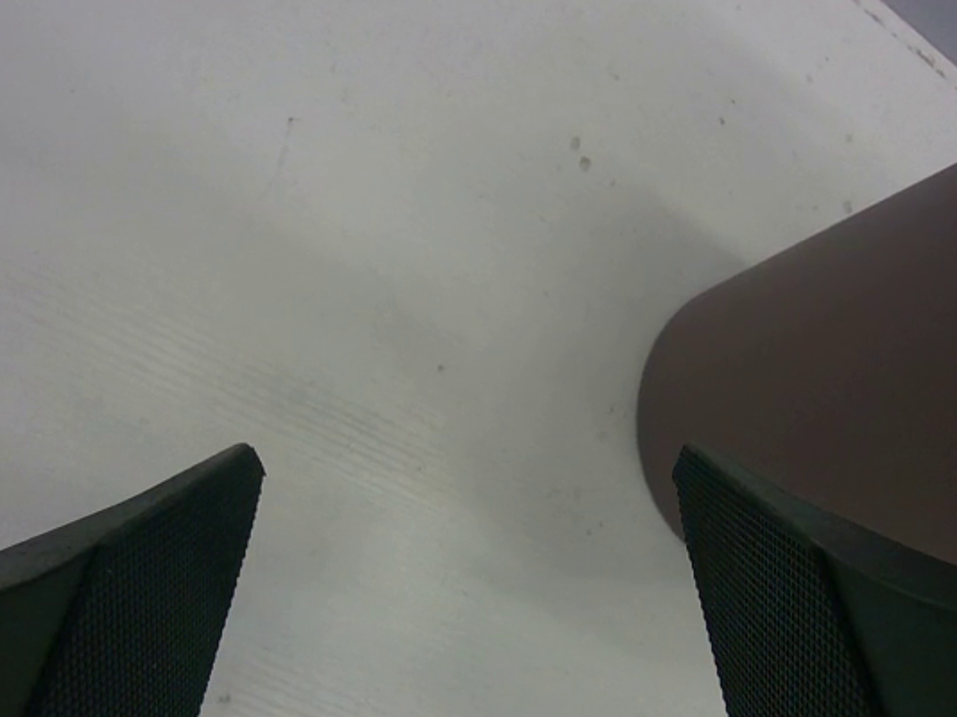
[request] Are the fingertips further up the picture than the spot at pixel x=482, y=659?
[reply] yes
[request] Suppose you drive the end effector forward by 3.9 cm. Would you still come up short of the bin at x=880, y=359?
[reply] yes
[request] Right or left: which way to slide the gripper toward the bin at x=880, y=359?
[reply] right
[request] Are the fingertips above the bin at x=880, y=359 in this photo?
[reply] no
